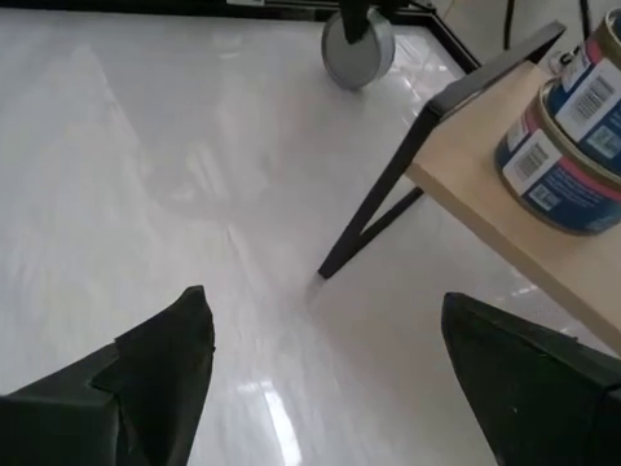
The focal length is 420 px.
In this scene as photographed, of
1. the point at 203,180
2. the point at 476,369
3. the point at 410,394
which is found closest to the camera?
the point at 476,369

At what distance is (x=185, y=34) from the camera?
1.623ft

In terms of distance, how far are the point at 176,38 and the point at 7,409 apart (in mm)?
528

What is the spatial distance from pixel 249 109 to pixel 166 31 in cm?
15.3

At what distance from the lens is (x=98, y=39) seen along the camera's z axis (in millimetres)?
447

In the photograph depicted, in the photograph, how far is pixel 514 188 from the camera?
24.1 centimetres

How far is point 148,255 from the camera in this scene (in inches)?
12.65

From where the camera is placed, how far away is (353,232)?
29.6 centimetres

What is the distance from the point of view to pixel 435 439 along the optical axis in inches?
11.84

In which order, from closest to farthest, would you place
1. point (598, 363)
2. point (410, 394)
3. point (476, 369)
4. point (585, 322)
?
point (598, 363) < point (476, 369) < point (585, 322) < point (410, 394)

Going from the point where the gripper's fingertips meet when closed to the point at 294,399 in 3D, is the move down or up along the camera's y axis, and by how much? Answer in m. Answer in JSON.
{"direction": "down", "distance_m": 0.096}

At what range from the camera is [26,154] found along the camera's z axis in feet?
1.12

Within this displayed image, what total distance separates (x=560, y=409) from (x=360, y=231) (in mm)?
226

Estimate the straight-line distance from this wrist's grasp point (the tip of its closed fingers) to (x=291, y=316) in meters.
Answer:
0.22

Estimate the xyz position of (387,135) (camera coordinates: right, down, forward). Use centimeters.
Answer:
(8.8, -11.3, 48.8)

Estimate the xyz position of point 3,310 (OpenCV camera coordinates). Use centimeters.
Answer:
(-20.5, 5.1, 27.0)

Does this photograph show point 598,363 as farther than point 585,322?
No

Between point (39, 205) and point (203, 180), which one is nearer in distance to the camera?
point (39, 205)

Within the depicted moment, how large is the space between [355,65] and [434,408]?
0.37 meters

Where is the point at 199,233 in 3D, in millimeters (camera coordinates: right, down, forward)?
(-92, 0, 345)

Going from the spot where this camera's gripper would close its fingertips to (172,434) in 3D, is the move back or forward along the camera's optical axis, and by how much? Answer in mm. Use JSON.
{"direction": "back", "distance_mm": 32}

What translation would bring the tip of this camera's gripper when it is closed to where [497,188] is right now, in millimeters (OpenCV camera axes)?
(101, -45, 135)

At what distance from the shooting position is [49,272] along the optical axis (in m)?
0.29

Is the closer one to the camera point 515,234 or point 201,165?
point 515,234

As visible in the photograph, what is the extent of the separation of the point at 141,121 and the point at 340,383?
0.984 ft

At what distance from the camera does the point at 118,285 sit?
11.87 inches

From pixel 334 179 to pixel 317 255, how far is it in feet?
0.32
